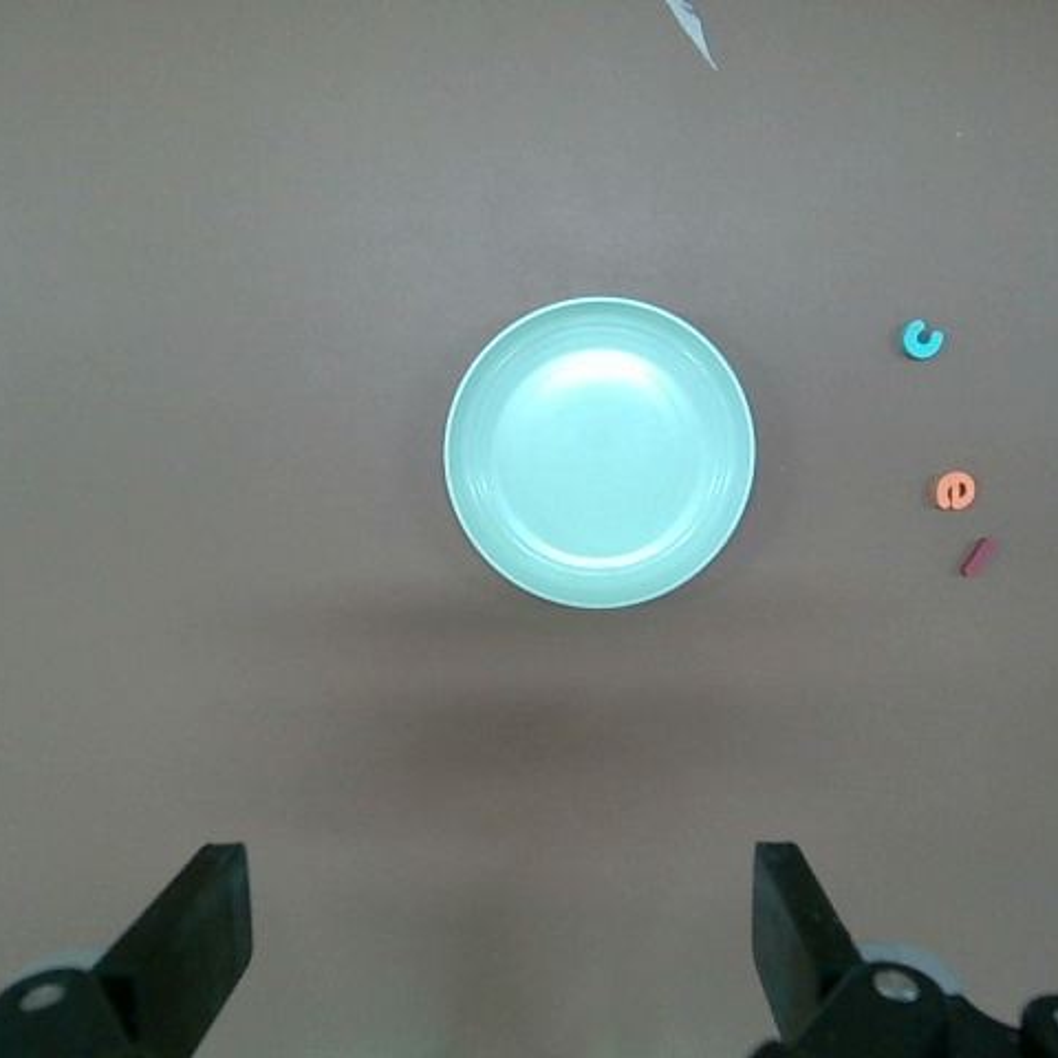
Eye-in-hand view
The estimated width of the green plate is 19.7 cm.
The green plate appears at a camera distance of 55.7 cm.
